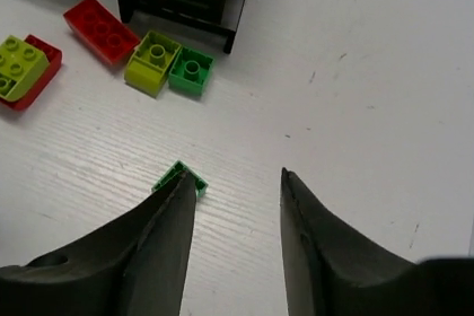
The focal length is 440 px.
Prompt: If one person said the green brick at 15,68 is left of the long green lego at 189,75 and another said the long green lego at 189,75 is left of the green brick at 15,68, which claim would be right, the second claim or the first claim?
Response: the first claim

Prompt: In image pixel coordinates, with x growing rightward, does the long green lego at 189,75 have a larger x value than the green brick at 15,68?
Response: yes

